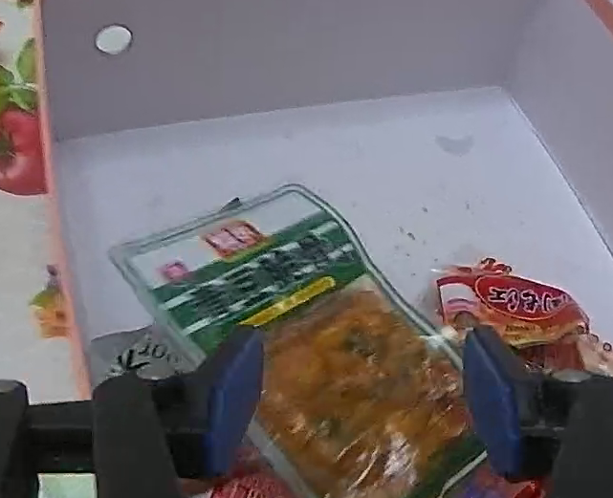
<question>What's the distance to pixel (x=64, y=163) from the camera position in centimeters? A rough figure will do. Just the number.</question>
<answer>38</answer>
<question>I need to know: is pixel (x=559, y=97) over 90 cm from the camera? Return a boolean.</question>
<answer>false</answer>
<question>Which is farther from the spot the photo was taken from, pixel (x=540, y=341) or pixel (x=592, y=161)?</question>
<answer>pixel (x=592, y=161)</answer>
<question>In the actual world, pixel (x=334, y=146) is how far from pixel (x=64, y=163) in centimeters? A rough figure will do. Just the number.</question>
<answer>16</answer>
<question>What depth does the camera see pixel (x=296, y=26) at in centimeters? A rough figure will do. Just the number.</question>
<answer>37</answer>
